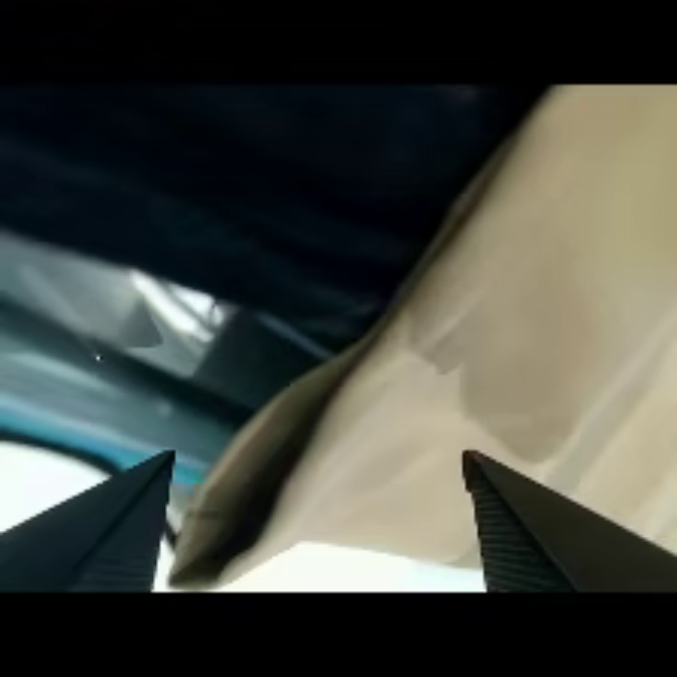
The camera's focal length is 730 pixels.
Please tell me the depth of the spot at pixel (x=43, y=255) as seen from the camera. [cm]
14.0 cm.
